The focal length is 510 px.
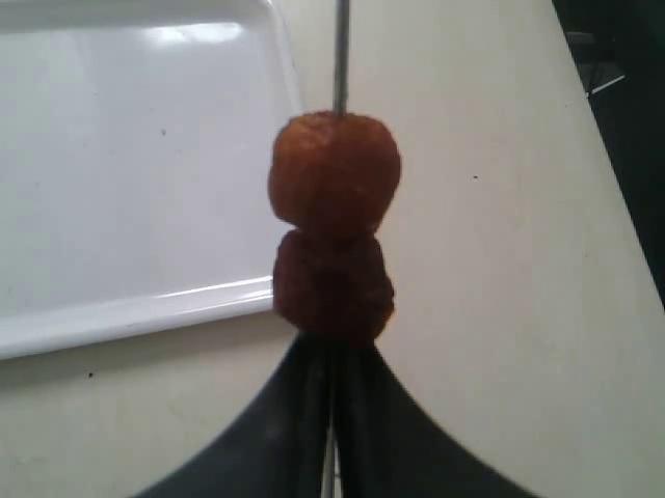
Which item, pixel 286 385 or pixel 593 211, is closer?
pixel 286 385

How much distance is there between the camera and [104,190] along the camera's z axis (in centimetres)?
25.8

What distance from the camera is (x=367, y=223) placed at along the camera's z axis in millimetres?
98

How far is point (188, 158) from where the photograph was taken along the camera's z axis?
270mm

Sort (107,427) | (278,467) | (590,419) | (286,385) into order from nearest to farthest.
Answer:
(278,467)
(286,385)
(107,427)
(590,419)

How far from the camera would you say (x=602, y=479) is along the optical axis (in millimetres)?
246

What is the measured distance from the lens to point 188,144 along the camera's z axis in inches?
10.74

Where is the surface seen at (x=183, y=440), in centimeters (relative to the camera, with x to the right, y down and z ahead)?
(-6.4, 9.4, 22.6)

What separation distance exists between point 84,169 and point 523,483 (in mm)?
261

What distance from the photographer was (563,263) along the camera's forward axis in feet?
0.92

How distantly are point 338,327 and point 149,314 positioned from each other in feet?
0.53

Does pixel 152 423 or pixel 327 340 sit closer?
pixel 327 340

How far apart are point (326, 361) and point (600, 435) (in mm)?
219

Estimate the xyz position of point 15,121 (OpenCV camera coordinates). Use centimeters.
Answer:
(-16.1, -5.3, 26.3)

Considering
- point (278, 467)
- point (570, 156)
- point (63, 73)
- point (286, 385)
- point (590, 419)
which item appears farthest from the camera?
point (570, 156)

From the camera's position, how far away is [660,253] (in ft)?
1.03

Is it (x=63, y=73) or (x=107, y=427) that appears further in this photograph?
(x=63, y=73)

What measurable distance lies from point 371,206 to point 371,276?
1.4cm

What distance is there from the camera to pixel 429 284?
26.6 cm

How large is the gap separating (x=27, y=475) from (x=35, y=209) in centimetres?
11.9

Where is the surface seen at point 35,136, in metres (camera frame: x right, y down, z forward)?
(-0.150, -0.045, 0.262)

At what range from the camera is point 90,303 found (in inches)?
9.40

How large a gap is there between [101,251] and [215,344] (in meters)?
0.07
